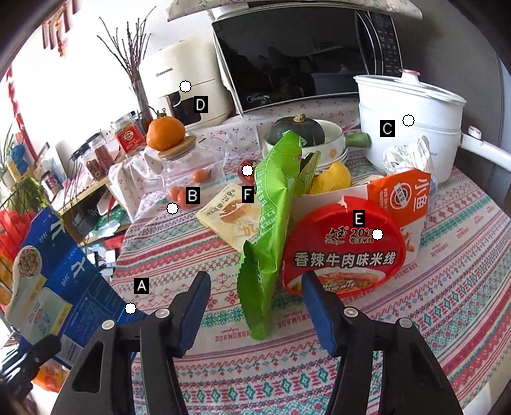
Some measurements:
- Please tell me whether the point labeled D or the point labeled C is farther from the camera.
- The point labeled D
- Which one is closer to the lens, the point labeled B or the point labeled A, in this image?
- The point labeled A
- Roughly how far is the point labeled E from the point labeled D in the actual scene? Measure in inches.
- Approximately 21.1 inches
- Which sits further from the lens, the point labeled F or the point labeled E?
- The point labeled F
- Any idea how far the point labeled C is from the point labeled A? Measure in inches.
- Approximately 18.1 inches
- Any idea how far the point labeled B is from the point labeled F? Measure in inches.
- Approximately 7.5 inches
